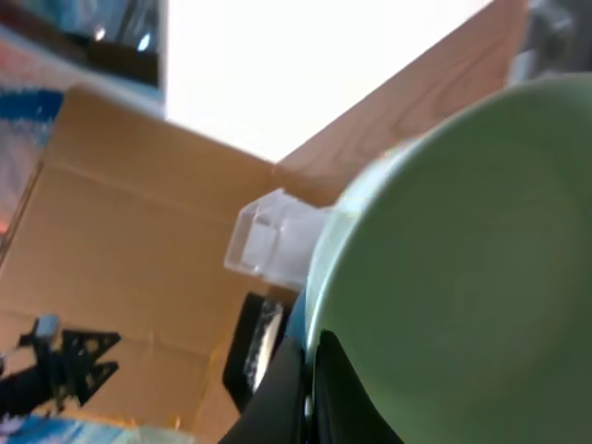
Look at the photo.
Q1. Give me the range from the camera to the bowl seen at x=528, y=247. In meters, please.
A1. Approximately 0.140 m.

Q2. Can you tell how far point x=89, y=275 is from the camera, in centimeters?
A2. Approximately 107.1 cm.

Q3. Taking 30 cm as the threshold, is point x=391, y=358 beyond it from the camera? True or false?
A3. False.

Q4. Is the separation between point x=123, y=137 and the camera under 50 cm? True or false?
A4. False.

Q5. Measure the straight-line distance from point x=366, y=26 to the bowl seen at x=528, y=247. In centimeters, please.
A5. Approximately 47.2 cm.

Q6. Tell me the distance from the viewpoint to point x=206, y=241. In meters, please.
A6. Approximately 1.176 m.

